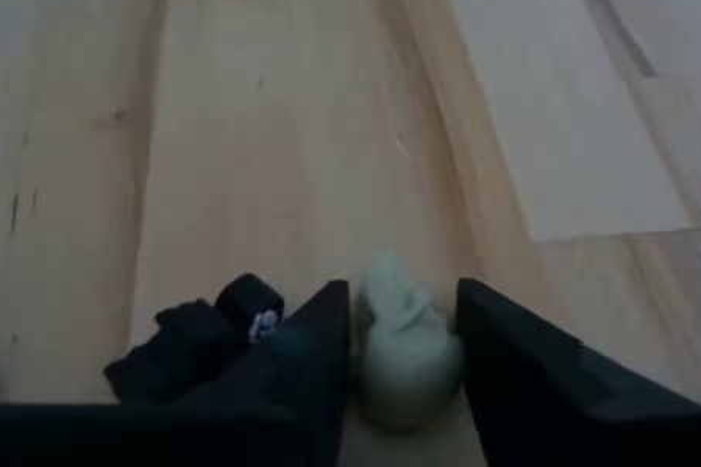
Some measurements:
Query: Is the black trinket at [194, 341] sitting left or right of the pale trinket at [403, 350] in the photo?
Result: left
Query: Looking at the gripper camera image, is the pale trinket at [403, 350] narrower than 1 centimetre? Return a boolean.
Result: False
